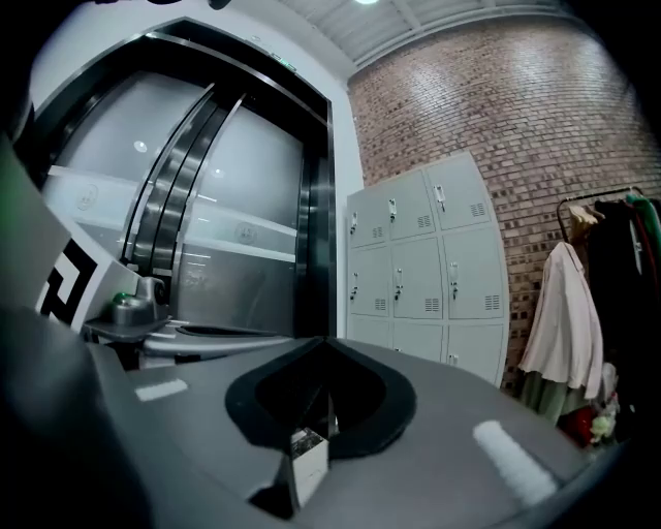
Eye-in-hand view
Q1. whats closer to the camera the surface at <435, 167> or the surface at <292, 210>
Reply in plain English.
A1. the surface at <435, 167>

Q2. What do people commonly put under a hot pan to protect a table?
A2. A trivet

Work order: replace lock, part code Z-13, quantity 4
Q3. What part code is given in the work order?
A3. Z-13

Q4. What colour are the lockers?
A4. The lockers are light grey.

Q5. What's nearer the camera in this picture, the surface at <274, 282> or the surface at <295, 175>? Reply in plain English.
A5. It's the surface at <274, 282>.

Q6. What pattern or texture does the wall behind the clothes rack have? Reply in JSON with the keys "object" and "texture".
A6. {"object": "wall", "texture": "exposed brick"}

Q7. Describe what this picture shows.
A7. A wide-angle view of a room with large framed glass doors, a block of lockers, a brick wall and clothes hanging on a rack, with a dark gripper-like device in the foreground.

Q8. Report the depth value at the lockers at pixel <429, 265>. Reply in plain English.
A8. Close to 72.9 cm.

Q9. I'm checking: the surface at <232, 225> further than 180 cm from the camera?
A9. no

